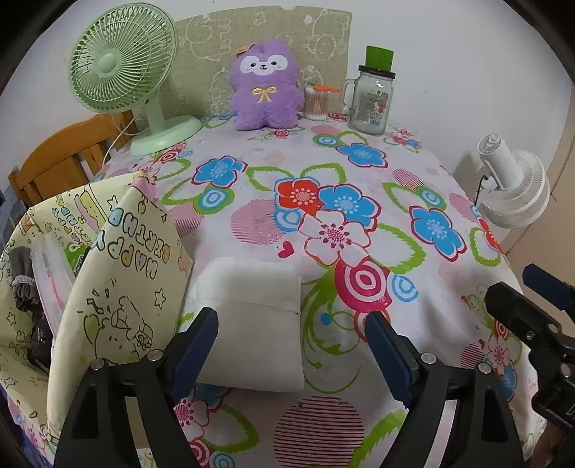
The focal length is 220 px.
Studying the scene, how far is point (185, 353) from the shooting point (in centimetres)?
7.3

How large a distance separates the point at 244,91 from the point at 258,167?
192mm

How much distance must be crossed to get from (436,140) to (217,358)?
73.0 centimetres

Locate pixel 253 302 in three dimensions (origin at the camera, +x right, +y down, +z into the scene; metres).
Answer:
(-0.023, 0.033, 0.139)

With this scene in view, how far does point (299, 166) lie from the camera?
0.921 ft

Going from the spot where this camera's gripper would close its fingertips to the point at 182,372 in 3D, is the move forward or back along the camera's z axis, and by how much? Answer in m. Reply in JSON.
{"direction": "back", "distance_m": 0.064}

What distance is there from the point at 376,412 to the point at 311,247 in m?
0.14

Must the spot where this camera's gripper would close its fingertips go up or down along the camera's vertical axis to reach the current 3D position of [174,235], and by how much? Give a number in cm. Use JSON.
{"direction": "up", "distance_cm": 4.6}

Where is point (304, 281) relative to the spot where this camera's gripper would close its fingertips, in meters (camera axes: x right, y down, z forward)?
(0.012, -0.011, 0.043)

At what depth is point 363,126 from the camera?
36.3cm

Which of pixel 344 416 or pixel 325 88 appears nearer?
pixel 344 416

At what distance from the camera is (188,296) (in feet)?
0.53

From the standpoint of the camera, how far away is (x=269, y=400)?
0.387 ft

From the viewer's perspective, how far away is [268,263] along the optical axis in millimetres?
160

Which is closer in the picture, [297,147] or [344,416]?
[344,416]

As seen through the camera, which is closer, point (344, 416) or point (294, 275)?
point (344, 416)

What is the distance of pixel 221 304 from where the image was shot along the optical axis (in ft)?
0.44

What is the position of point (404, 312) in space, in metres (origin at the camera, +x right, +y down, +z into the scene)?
(0.092, 0.049, 0.155)

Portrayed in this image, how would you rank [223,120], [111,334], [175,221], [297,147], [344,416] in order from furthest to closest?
[223,120], [297,147], [175,221], [344,416], [111,334]

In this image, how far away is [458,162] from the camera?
1.771 ft

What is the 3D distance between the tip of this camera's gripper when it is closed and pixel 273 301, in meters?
0.01

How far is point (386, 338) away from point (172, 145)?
0.45 m

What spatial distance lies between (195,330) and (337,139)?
371 millimetres

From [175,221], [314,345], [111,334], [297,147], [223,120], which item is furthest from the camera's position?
[223,120]

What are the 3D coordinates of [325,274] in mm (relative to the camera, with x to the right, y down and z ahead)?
(29, 19, 178)

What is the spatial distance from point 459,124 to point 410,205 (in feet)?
1.73

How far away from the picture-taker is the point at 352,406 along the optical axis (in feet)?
0.37
